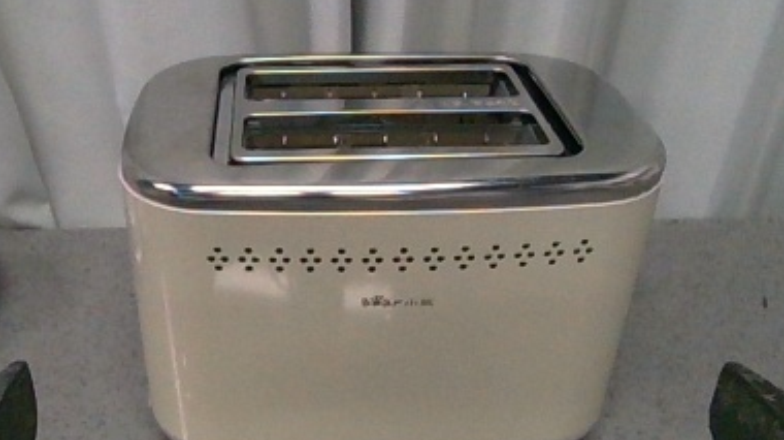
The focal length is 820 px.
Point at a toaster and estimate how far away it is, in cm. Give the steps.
Pixel: (393, 255)
Endpoints: (133, 261), (640, 261)
Size in pixels = 640 − 133 = 507 px
True size ≈ 23.3 cm
Depth = focal length × true size ÷ size in pixels = 820 × 23.3 ÷ 507 = 37.7 cm
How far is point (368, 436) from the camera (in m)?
0.415
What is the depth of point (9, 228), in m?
0.641
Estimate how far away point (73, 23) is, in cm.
58.6
